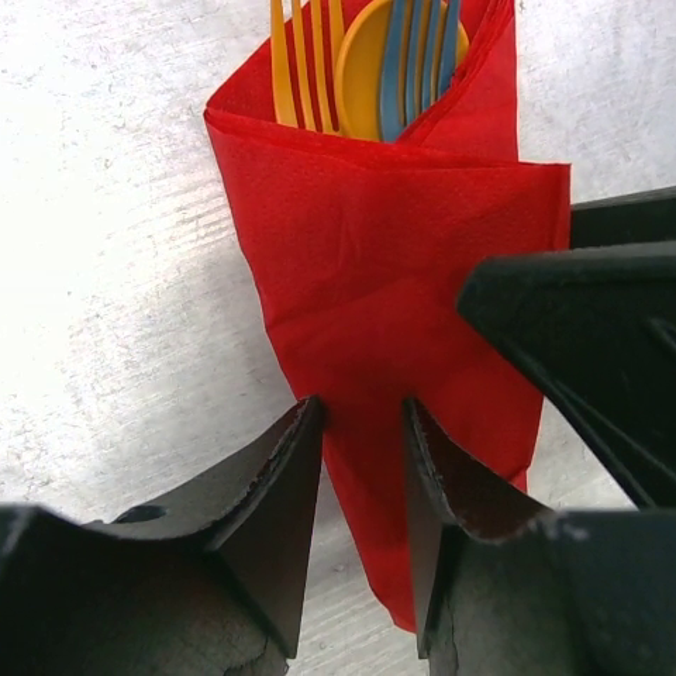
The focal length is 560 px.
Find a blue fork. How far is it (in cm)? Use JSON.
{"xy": [407, 90], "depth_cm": 15.0}
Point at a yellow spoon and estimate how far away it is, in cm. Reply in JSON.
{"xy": [358, 71], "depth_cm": 14.5}
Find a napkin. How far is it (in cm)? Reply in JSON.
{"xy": [364, 235], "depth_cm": 12.4}
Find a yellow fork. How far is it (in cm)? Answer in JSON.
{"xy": [286, 95], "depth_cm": 14.8}
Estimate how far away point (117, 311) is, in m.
0.15
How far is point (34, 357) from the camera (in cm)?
14.5
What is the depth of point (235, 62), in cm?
14.9
